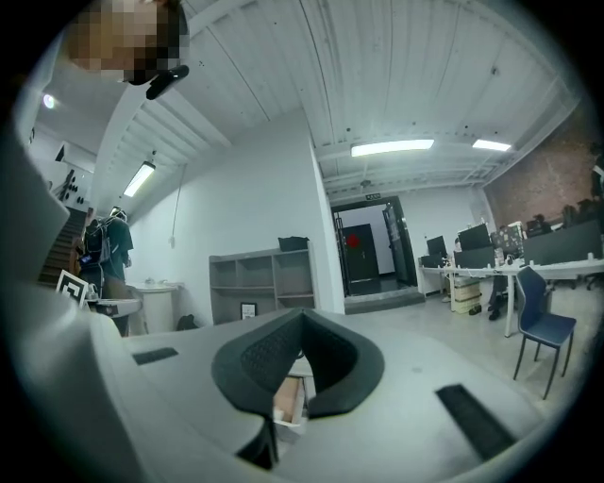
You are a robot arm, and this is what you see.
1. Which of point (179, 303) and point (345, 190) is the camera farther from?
point (345, 190)
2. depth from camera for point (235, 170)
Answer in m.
roughly 1.34 m
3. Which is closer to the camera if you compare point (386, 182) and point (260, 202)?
point (260, 202)
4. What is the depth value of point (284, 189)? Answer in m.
roughly 1.13 m
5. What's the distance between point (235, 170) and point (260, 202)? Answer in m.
roughly 0.57 m
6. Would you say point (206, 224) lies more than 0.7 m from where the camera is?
yes
